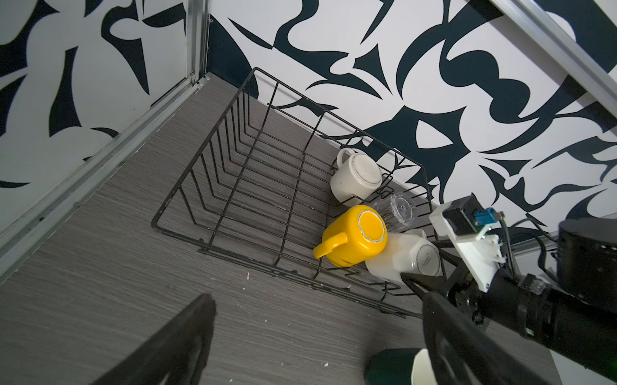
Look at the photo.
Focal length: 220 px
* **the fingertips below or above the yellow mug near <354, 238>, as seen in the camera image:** below
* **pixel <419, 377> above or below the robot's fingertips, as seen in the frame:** below
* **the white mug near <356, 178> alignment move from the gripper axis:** right: 8.2 centimeters and down: 8.9 centimeters
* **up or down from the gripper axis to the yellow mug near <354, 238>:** down
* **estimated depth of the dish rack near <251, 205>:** 39.6 centimeters
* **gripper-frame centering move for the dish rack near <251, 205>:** left: 11.5 centimeters and down: 12.1 centimeters
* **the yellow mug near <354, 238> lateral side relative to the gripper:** right
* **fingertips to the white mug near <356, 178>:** 33.8 centimeters
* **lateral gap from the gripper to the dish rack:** left: 11.5 centimeters
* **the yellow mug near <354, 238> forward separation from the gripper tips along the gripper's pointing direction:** 19.0 centimeters
